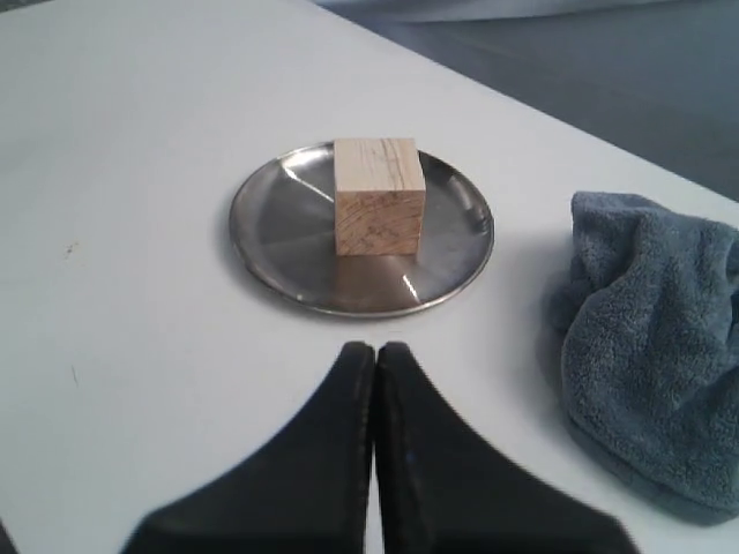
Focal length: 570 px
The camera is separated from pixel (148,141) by 669 mm.
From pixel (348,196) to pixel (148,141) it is 305 mm.
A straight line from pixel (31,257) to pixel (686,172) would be 1108 mm long.
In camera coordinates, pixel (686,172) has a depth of 1116 mm.
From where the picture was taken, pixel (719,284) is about 391 mm away.
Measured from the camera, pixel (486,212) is 583 mm away.
